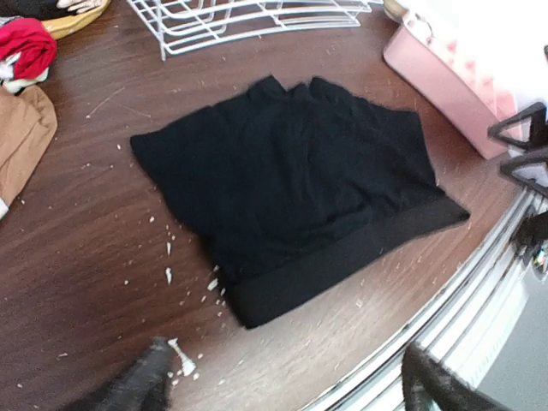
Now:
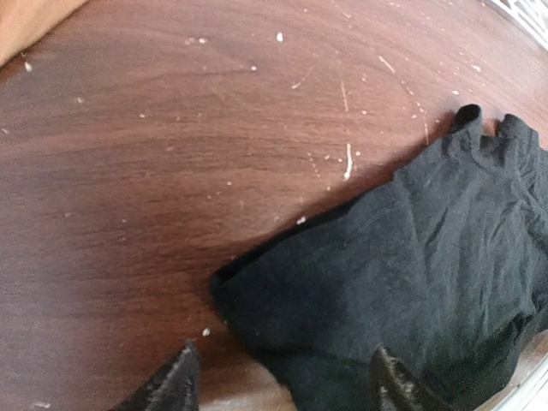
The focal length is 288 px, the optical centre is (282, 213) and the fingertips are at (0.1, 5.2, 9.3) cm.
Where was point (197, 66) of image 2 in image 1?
[89, 176]
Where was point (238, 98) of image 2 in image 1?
[109, 181]
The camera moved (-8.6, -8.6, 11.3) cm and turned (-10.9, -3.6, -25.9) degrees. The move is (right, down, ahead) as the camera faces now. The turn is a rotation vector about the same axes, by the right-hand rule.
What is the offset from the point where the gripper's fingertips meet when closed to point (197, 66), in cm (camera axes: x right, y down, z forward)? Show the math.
Same point in image 1: (89, 176)
Lens distortion: too large to triangulate
Depth by eye ≈ 9.9 cm
Right of the camera ≈ -3.3 cm
Down from the camera ≈ -5.7 cm
Offset = (right, down, depth) - fingertips = (-3.3, -5.7, 9.9) - (0.1, 5.2, 9.3) = (-3.4, -10.9, 0.6) cm
Would closing now pinch that exact spot? no
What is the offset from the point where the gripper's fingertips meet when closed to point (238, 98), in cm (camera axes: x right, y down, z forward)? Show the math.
Same point in image 1: (109, 181)
Lens distortion: too large to triangulate
Depth by eye ≈ 10.5 cm
Right of the camera ≈ -1.7 cm
Down from the camera ≈ -4.5 cm
Offset = (right, down, depth) - fingertips = (-1.7, -4.5, 10.5) - (0.1, 5.2, 9.3) = (-1.8, -9.7, 1.2) cm
Would closing now pinch that exact spot? no
